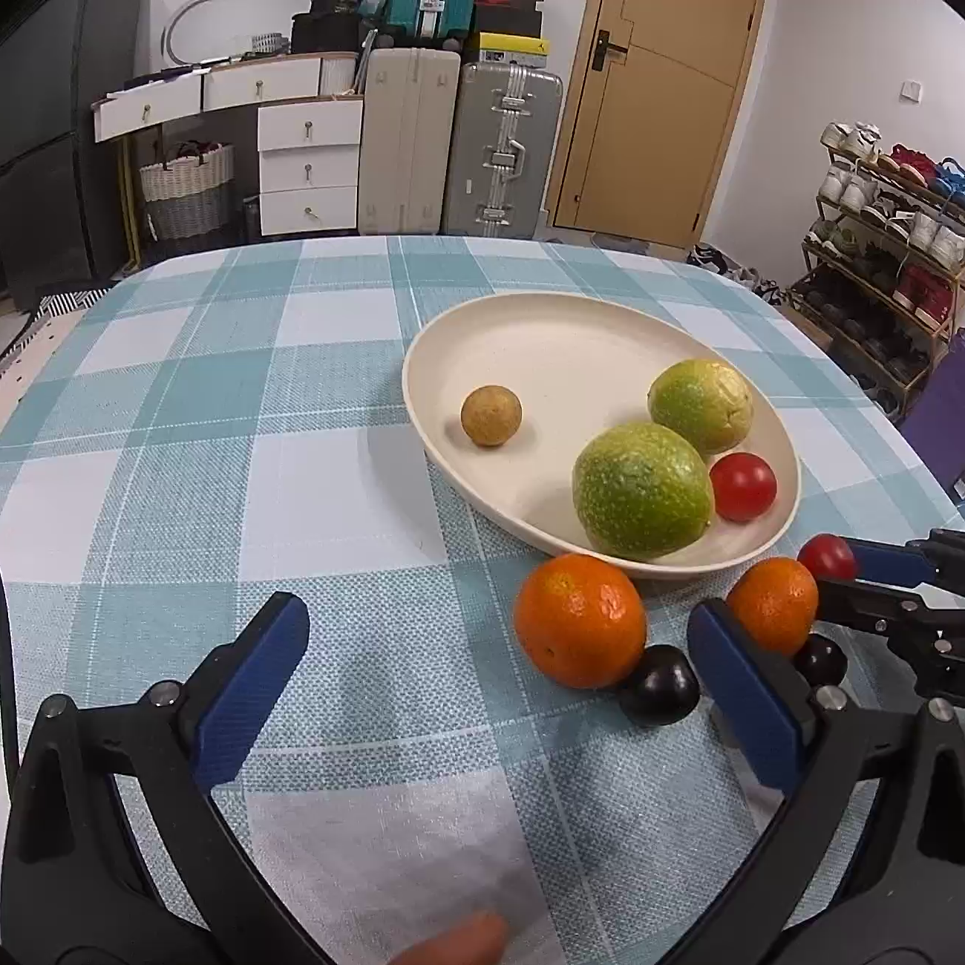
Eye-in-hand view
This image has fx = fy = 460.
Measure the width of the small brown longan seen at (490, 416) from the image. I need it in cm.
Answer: Roughly 2.5cm.
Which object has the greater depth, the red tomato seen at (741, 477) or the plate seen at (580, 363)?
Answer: The plate.
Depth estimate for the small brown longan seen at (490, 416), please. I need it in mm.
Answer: Roughly 188mm.
